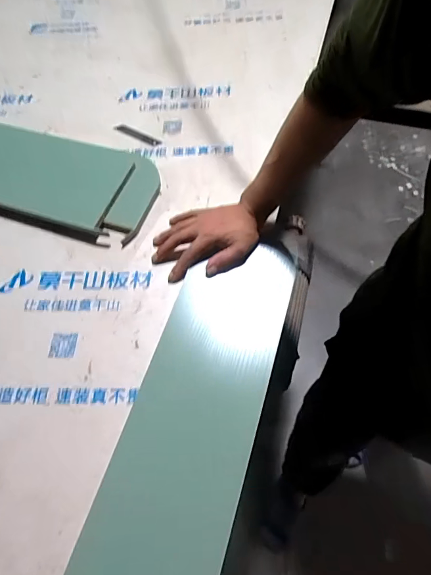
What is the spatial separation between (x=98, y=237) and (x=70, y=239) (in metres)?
0.04

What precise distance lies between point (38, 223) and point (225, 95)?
42.7 cm

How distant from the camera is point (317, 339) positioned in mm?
1504

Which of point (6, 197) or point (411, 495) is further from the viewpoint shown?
point (411, 495)

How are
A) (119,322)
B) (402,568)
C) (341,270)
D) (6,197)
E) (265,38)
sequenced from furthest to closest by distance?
(341,270)
(402,568)
(265,38)
(6,197)
(119,322)

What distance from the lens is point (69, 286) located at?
21.17 inches

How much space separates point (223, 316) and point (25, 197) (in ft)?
1.70

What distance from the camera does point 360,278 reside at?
1.55m

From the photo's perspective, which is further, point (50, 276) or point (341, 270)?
point (341, 270)

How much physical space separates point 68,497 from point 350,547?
95.9cm

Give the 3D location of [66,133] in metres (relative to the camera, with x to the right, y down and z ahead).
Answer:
(-0.289, -0.298, 0.708)

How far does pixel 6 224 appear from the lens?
0.59 meters

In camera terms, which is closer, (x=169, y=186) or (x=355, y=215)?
(x=169, y=186)

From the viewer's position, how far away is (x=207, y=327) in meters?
0.93

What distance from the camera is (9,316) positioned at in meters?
0.52

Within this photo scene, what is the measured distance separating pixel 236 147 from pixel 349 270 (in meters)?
0.95

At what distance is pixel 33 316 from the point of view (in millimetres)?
515

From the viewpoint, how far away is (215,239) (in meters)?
0.51

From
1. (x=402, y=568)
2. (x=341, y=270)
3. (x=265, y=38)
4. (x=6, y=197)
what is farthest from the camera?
(x=341, y=270)

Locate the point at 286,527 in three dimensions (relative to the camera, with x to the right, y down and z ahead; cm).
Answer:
(19.9, 66.8, 105.9)

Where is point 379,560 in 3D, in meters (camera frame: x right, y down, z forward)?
(0.445, 0.740, 1.039)

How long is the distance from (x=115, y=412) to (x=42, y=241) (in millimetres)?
296

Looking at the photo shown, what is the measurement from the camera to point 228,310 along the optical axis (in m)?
0.94
